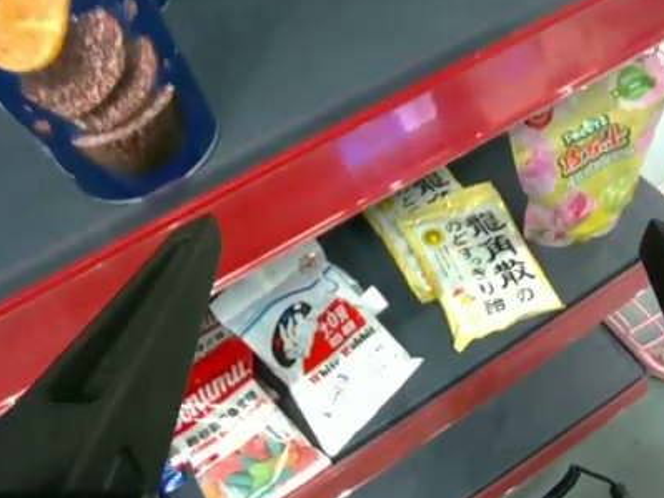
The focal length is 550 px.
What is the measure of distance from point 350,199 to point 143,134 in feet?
0.293

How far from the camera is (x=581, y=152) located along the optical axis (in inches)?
21.91

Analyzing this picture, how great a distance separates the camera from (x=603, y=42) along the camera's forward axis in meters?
0.264

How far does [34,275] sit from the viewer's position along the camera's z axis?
9.03 inches

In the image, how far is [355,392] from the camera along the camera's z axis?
582 mm

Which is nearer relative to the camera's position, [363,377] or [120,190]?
[120,190]

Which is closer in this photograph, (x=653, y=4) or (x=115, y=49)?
(x=115, y=49)

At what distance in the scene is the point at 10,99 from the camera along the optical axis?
0.644 feet

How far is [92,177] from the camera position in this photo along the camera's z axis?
225 mm

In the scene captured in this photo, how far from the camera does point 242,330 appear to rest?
2.036ft

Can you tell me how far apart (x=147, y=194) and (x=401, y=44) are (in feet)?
0.426

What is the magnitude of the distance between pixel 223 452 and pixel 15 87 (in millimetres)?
465

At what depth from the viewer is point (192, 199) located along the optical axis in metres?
0.233

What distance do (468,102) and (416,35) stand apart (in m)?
0.039

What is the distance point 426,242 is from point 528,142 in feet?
0.562

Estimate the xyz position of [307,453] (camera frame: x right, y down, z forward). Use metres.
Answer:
(-0.025, 0.213, 0.570)

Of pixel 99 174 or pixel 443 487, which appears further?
pixel 443 487

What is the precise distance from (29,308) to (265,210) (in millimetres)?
99

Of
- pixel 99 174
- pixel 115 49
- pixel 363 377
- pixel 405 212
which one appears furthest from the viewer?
pixel 405 212

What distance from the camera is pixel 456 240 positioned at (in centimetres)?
64.9

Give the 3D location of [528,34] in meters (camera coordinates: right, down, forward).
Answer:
(0.091, -0.100, 0.250)

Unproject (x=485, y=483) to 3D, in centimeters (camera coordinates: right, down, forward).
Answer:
(25.4, 39.2, 88.3)

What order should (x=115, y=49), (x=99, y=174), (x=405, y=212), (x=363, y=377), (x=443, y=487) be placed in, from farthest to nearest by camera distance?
(x=443, y=487) → (x=405, y=212) → (x=363, y=377) → (x=99, y=174) → (x=115, y=49)
